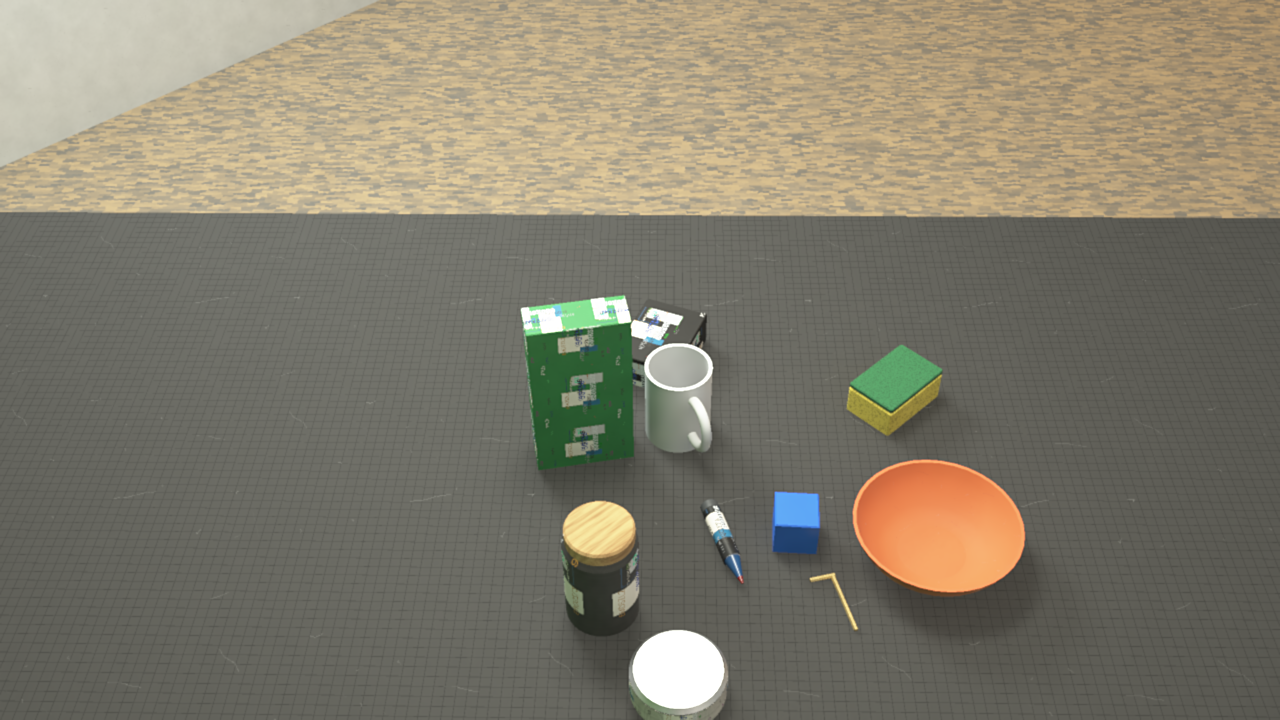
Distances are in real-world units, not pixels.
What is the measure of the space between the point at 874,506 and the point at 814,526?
7.5 centimetres

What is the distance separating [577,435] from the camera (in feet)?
4.31

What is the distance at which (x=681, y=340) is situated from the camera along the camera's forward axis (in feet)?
4.66

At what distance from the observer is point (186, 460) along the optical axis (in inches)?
53.33

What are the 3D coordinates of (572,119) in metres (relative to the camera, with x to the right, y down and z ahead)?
(-0.172, -0.614, 3.365)

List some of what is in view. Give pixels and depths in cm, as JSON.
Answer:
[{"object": "sponge", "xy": [894, 389], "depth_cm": 136.3}, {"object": "bowl", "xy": [938, 527], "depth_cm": 127.7}]

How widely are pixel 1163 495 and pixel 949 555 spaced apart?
238 mm

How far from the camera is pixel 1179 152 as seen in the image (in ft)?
10.61

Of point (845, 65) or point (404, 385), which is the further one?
point (845, 65)

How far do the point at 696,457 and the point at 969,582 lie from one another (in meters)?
0.30

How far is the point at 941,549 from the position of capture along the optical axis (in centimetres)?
125.7

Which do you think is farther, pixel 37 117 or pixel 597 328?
pixel 37 117

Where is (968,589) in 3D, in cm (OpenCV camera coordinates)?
(29.2, 20.4, 117.1)

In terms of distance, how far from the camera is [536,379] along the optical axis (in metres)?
1.25

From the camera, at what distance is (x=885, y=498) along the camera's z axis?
1.28m

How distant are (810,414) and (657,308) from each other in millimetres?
208

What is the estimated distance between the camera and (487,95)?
11.320 feet

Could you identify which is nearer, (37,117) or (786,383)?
(786,383)
